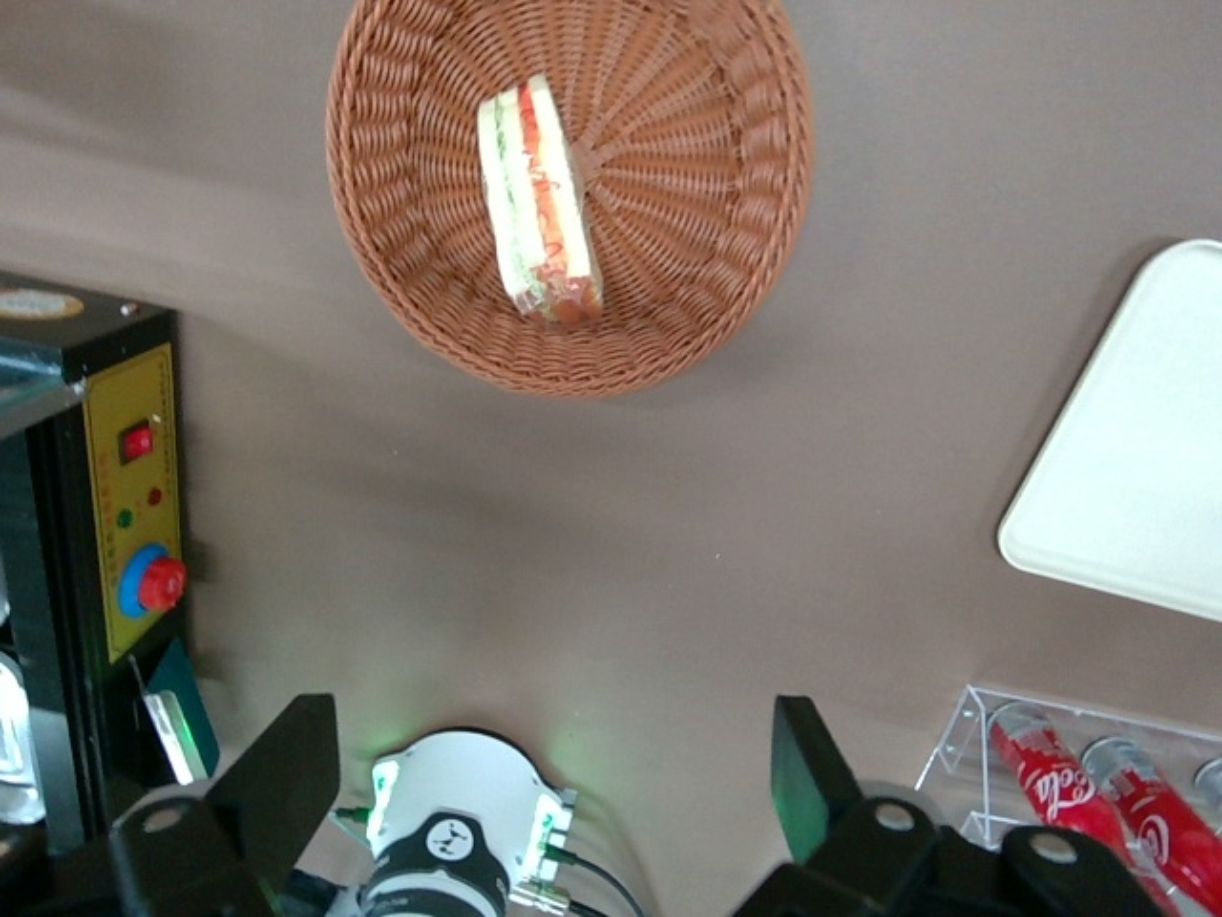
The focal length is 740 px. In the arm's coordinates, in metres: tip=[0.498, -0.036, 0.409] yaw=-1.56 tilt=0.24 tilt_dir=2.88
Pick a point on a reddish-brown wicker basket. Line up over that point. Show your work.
Reddish-brown wicker basket: pixel (680, 94)
Spot straight below the gripper: (631, 329)
Error right in the image ≈ 0.031 m
Error up in the image ≈ 0.150 m
Image right, in the arm's axes = (cos(yaw), sin(yaw)) = (cos(-1.56), sin(-1.56)) = (0.011, -1.000)
Image up, in the arm's axes = (-sin(yaw), cos(yaw)) = (1.000, 0.011)
Move = error right × image right + error up × image up = 0.031 × (0.011, -1.000) + 0.150 × (1.000, 0.011) = (0.150, -0.029) m
New position = tip + move = (0.498, -0.036) + (0.150, -0.029) = (0.648, -0.065) m
Distance to move = √(0.150² + (-0.029)²) = 0.153 m
Lined up already (within 0.02 m)? 0.153 ≥ 0.02, so no
